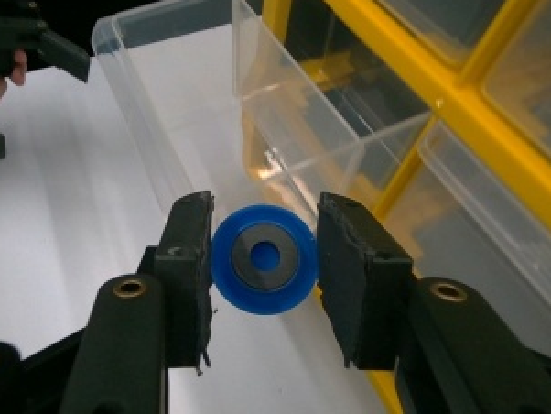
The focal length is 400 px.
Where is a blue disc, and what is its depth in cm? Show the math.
Position in the image: (264, 246)
Edge pixels: (264, 206), (264, 314)
Size in the image = 314 − 206 = 108 px
True size ≈ 2.3 cm
Distance = focal length × true size ÷ size in the image = 400 × 2.3 ÷ 108 = 8.5 cm
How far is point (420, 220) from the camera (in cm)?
19.2
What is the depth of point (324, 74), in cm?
27.7
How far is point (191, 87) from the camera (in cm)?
45.1
